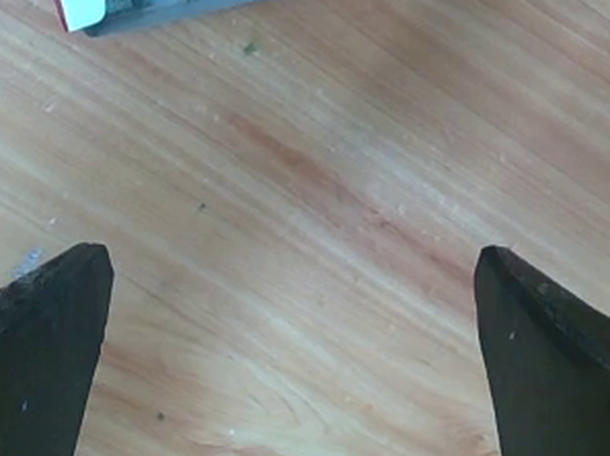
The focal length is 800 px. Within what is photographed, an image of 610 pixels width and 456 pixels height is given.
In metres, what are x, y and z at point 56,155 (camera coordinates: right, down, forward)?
(-0.078, -0.023, 0.252)

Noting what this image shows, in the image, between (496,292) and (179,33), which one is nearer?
(496,292)

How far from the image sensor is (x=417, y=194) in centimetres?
25.8

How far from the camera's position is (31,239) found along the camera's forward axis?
0.263 metres

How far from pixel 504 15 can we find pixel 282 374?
0.467ft

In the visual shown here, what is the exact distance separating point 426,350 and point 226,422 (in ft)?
0.248

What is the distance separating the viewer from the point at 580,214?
261 millimetres

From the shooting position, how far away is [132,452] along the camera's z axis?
11.71 inches

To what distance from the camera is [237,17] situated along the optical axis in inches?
9.25

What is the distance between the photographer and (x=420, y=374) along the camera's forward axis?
0.936 feet

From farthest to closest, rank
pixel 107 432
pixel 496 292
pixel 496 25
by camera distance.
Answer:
pixel 107 432
pixel 496 25
pixel 496 292

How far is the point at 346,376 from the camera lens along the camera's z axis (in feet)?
0.936

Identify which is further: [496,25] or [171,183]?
[171,183]

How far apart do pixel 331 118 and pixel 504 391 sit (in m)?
0.134

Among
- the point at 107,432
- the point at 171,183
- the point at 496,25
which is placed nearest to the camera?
the point at 496,25

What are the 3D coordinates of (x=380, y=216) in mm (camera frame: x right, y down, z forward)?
(25, -4, 261)

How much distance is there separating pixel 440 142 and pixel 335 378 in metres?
0.093

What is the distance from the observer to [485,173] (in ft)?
0.837

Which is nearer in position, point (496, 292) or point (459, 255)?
point (496, 292)

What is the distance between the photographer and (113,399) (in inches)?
11.36

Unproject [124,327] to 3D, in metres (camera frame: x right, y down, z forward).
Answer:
(-0.061, 0.033, 0.277)

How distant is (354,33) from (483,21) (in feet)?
0.129
